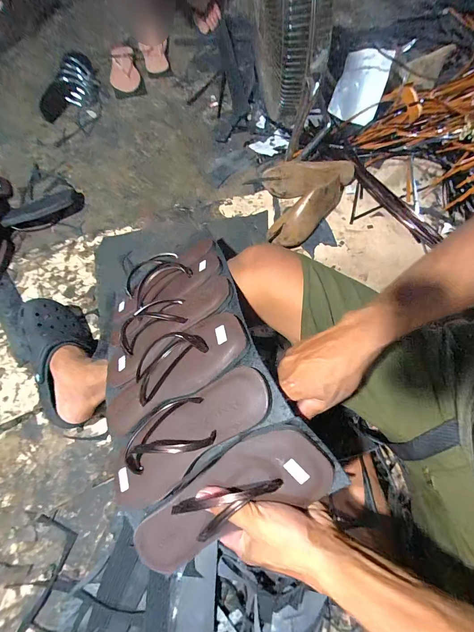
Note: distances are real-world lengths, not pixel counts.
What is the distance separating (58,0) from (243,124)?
3.731ft

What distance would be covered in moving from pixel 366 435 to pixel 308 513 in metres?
0.203

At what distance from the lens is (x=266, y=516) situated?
0.898 ft

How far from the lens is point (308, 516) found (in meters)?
0.280

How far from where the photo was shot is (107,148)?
2.664ft

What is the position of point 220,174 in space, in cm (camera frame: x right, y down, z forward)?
(-4.5, -37.9, 76.8)

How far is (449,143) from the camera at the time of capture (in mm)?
715

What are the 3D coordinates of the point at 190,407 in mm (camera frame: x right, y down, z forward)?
(-53, 106, 331)

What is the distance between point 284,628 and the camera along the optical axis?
0.425 meters

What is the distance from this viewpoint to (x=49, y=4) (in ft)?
3.865

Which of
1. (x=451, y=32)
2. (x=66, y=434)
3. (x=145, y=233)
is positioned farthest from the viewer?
(x=451, y=32)

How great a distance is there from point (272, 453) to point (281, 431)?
24mm

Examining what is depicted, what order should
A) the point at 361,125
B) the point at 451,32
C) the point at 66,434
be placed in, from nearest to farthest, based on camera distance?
the point at 66,434 < the point at 361,125 < the point at 451,32

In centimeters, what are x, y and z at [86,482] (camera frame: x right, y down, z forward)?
(-27.4, 30.2, 52.2)

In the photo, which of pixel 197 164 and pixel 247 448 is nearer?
pixel 247 448

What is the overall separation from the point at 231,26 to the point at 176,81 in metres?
0.265

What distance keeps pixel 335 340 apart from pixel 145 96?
41.05 inches

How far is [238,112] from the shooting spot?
2.768 ft

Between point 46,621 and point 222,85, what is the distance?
1313 mm

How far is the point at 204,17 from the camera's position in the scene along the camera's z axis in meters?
0.982

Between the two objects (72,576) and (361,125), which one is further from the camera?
(361,125)

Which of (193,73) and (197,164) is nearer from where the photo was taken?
(197,164)

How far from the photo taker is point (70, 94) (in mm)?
894
